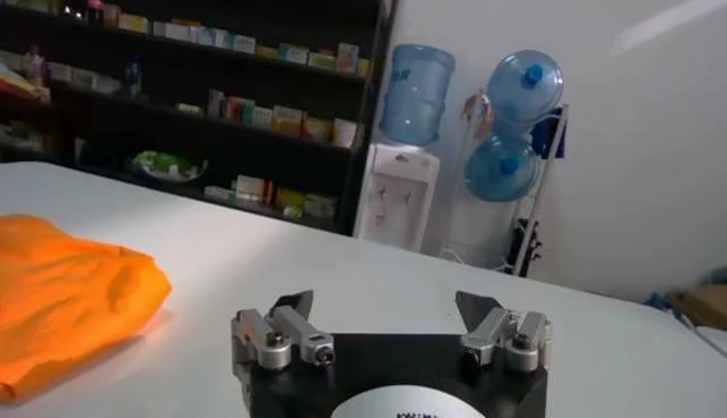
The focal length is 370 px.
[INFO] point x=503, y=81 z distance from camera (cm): 140.4
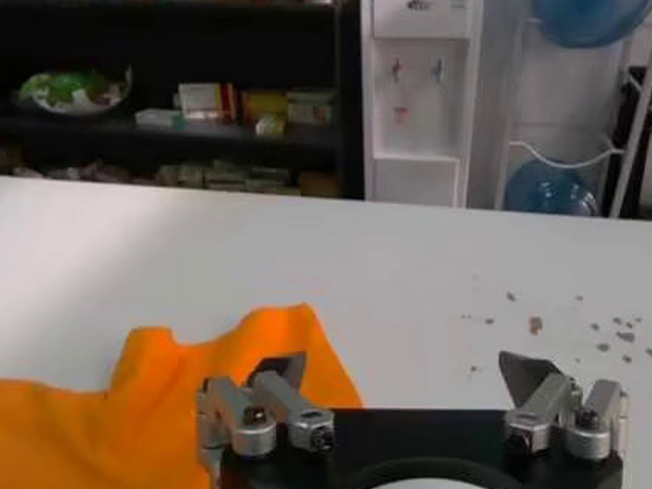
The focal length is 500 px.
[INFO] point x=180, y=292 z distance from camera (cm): 37.3
